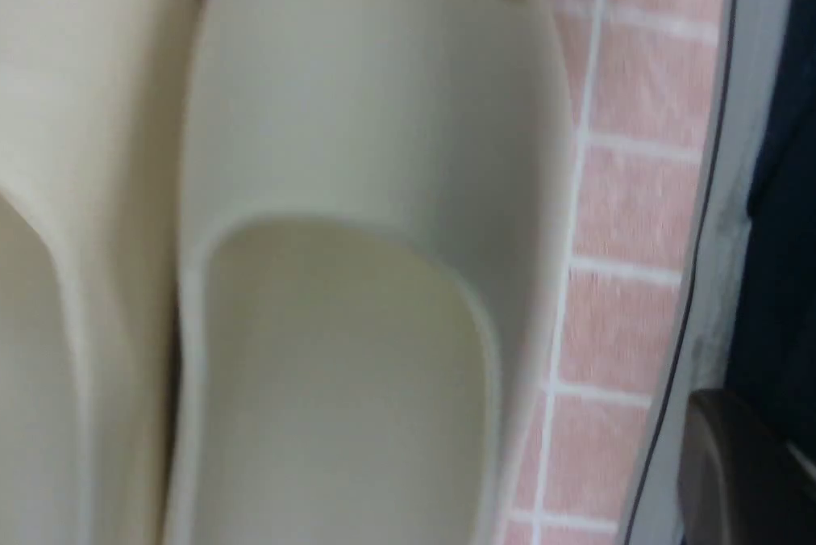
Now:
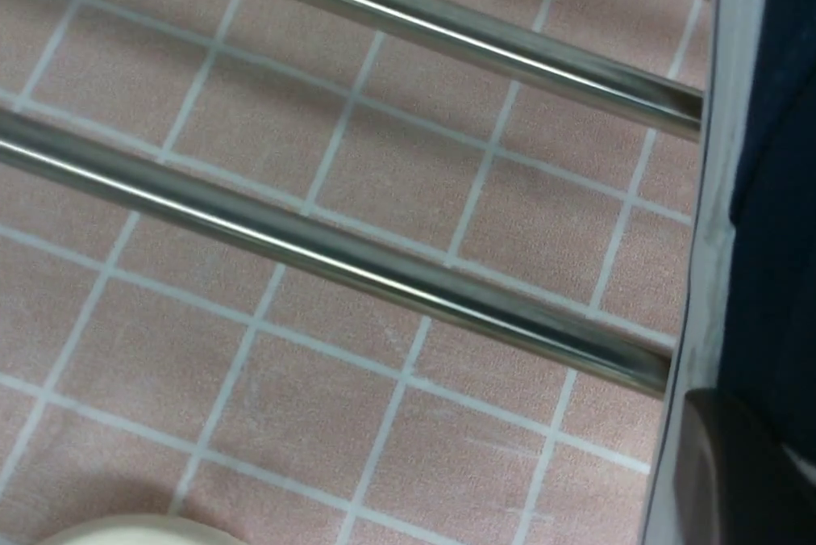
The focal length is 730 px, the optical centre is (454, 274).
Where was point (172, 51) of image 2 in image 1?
out of view
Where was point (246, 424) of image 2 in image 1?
out of view
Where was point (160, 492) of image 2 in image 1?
out of view
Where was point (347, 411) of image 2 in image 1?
out of view
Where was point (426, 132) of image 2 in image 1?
out of view
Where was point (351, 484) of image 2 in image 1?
out of view
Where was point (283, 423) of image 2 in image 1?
out of view
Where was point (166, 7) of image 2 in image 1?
out of view
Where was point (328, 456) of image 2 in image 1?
out of view
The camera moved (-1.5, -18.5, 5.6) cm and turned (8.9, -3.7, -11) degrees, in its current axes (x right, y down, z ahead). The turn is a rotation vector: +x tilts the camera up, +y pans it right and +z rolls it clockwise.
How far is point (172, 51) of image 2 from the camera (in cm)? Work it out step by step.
In image 1: out of view, so can't triangulate
Depth ~ 25.2 cm
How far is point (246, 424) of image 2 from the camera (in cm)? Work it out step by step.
In image 1: out of view, so can't triangulate
Depth ~ 22.0 cm
